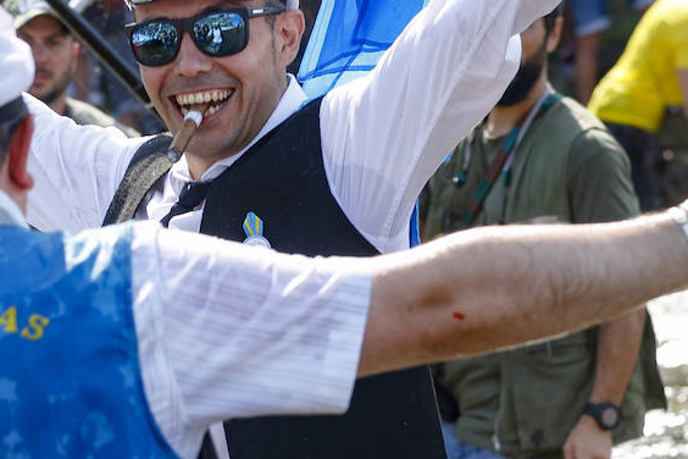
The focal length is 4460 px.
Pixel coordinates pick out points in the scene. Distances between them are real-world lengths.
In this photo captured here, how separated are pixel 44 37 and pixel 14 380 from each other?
7714mm

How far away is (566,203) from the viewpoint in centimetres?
1110

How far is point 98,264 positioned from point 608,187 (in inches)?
246

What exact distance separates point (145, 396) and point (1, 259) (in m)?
0.22

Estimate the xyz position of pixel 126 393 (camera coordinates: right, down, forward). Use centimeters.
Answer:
(-23, 18, 475)

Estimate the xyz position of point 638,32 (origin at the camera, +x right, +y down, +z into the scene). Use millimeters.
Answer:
(1423, -952, 21636)

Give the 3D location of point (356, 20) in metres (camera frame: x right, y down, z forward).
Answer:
(0.02, -0.41, 8.75)

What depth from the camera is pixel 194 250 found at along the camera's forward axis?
4.87 meters

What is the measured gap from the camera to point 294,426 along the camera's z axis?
270 inches

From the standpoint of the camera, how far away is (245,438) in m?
6.85

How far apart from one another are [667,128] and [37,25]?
10.3m

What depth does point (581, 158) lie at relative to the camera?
11092mm

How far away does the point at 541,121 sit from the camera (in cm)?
1136

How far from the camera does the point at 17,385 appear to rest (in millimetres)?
4693

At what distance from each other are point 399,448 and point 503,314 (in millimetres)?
2001

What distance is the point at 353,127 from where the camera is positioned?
275 inches

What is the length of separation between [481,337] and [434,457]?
2028 millimetres

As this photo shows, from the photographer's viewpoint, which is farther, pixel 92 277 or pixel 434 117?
pixel 434 117

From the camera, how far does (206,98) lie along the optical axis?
292 inches
